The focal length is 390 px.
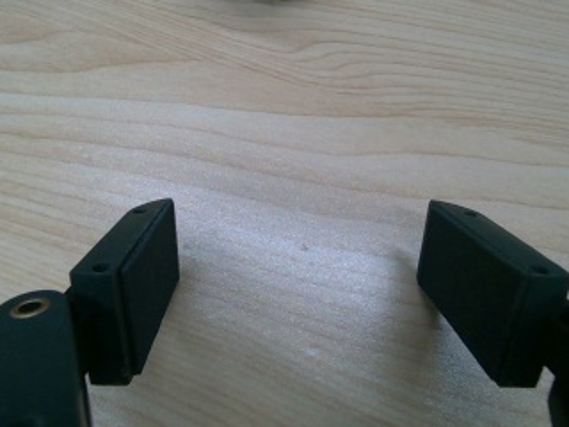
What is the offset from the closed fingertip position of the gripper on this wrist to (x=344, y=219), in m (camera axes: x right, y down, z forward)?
(0.015, -0.007, 0.008)

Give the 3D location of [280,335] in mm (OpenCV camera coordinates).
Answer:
(-1, 33, 105)

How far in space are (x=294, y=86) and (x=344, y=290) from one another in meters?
0.077

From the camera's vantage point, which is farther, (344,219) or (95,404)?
(344,219)

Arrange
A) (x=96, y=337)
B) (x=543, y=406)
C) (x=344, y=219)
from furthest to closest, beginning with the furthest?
1. (x=344, y=219)
2. (x=543, y=406)
3. (x=96, y=337)

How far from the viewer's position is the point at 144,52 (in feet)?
0.483

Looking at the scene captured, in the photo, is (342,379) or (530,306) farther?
(342,379)

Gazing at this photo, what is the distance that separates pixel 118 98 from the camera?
13.6cm

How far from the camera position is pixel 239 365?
10.1 centimetres

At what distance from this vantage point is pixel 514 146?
0.138 meters

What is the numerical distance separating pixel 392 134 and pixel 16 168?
127mm

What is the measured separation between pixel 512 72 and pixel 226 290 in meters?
0.137

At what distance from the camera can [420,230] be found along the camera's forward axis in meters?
0.122

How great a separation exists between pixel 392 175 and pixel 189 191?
0.066 m

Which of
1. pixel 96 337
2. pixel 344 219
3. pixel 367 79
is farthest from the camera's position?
pixel 367 79

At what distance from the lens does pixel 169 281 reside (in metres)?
0.096

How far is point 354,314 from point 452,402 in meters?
0.032

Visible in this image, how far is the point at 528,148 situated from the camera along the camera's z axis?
13.8 centimetres

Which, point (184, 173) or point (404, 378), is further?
point (184, 173)

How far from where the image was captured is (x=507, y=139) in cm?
13.9

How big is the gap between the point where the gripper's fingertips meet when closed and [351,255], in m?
0.017

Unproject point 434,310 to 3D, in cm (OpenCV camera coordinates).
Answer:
(4.2, 2.7, 11.1)

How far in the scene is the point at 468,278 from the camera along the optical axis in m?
0.081

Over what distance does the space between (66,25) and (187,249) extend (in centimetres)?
11.2

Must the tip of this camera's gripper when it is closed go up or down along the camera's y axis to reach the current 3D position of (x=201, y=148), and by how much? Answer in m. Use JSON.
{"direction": "up", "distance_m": 0.030}

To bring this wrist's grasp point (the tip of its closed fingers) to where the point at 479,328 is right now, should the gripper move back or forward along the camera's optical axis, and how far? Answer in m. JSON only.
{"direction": "back", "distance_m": 0.034}

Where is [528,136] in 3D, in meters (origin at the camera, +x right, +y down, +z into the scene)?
(0.086, -0.027, 0.140)
